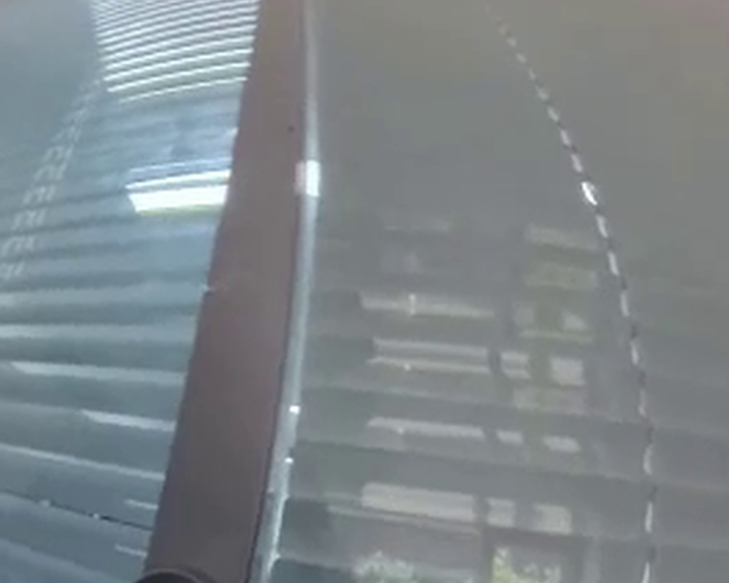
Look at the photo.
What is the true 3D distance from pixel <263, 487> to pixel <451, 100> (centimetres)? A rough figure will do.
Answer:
Approximately 22 centimetres
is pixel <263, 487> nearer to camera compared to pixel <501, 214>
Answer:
Yes
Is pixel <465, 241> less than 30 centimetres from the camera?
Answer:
Yes
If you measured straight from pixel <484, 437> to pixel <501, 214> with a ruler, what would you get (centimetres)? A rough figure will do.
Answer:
Approximately 10 centimetres
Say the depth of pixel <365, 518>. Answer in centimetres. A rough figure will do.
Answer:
Approximately 13 centimetres
